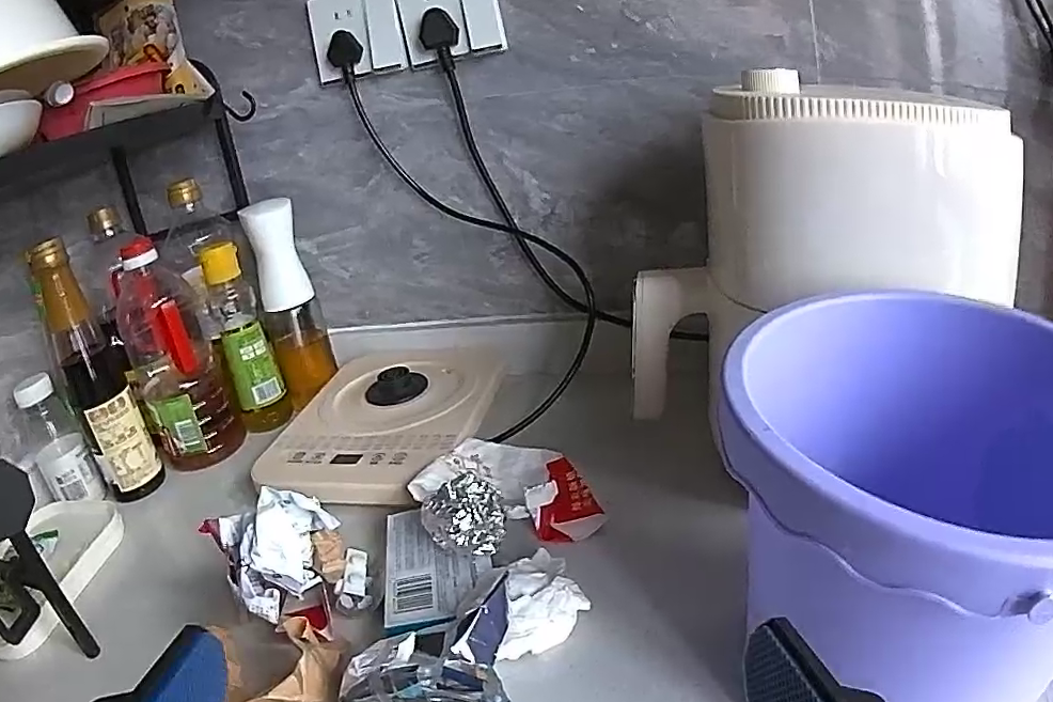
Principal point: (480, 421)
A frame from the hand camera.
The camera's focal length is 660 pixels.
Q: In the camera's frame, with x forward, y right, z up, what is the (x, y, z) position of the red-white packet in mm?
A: (419, 55, -48)
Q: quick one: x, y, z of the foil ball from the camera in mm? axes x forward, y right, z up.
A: (361, -10, -43)
